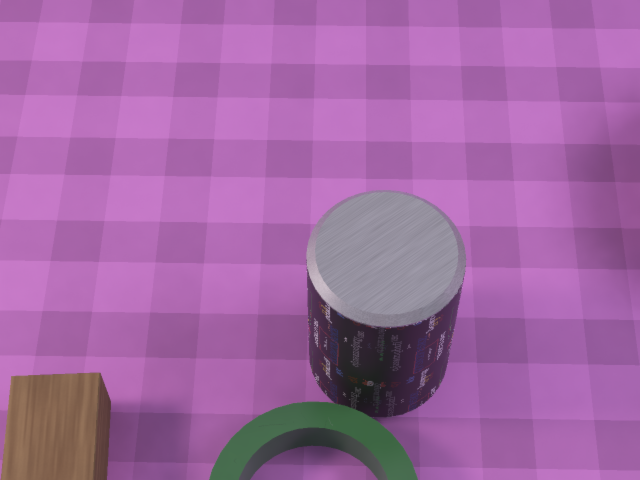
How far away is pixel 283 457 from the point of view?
62.0cm

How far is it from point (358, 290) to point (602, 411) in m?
0.171

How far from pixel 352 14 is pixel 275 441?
0.305m

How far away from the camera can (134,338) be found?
65.6cm

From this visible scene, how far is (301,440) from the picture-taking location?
615 mm

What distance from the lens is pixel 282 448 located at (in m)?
0.617

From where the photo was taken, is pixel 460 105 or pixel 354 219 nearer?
pixel 354 219

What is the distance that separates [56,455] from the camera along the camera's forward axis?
0.582 meters

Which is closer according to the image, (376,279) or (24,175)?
(376,279)

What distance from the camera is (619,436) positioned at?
24.60 inches

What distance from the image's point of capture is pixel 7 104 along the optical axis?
74.1 centimetres

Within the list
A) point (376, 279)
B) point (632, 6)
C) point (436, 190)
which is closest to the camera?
point (376, 279)

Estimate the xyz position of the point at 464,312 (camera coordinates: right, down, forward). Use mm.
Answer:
(79, 40, 664)

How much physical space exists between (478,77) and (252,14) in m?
0.152

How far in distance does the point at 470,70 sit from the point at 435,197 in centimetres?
9.9

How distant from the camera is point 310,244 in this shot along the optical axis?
0.561 meters

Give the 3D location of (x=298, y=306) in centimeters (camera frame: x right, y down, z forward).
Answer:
(-1.2, 3.7, 66.6)
